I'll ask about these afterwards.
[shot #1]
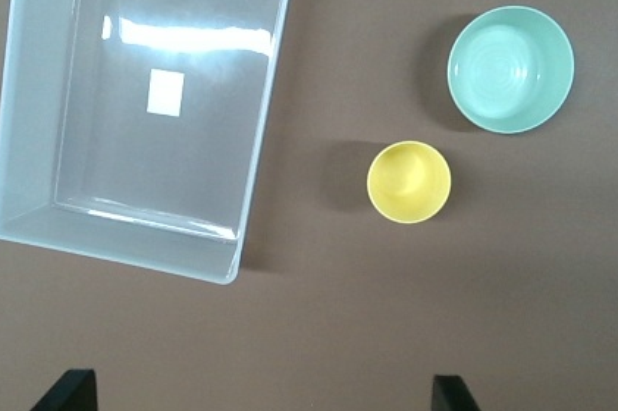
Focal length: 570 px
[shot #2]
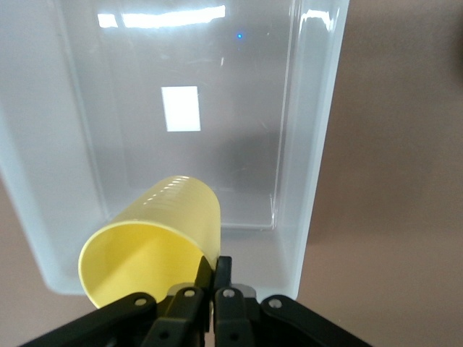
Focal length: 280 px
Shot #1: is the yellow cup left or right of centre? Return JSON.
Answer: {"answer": "right"}
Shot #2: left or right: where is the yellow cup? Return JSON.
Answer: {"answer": "left"}
